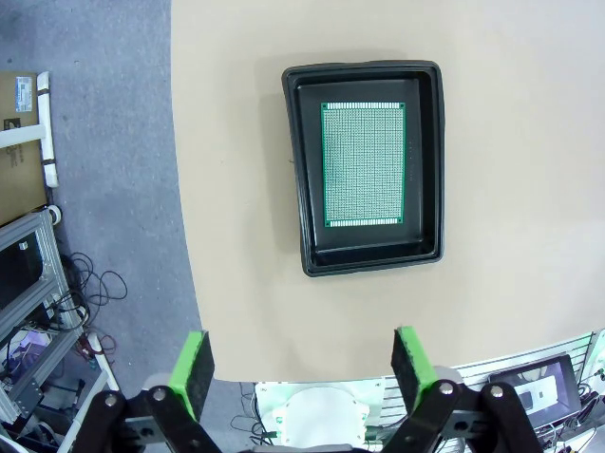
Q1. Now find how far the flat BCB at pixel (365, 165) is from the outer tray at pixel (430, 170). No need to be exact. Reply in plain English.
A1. Straight-line distance, the outer tray at pixel (430, 170) to the flat BCB at pixel (365, 165): 6 cm.

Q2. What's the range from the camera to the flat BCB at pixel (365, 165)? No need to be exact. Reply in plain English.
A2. The depth of the flat BCB at pixel (365, 165) is 32 cm.

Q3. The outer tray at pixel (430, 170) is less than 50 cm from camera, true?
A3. Yes

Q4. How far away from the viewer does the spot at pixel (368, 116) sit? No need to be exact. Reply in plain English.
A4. By my estimate, the spot at pixel (368, 116) is 30 cm from the camera.

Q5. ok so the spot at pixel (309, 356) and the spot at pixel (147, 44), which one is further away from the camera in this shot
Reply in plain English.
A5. Of the spot at pixel (309, 356) and the spot at pixel (147, 44), the one sitting further away is the spot at pixel (147, 44).

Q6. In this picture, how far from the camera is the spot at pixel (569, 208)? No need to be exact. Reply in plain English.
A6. From where the picture was taken, the spot at pixel (569, 208) is about 34 cm away.

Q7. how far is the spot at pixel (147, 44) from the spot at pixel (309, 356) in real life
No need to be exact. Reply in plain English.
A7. The actual distance between the spot at pixel (309, 356) and the spot at pixel (147, 44) is close to 115 cm.

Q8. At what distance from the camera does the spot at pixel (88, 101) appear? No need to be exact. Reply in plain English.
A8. From the lens, the spot at pixel (88, 101) is about 106 cm away.

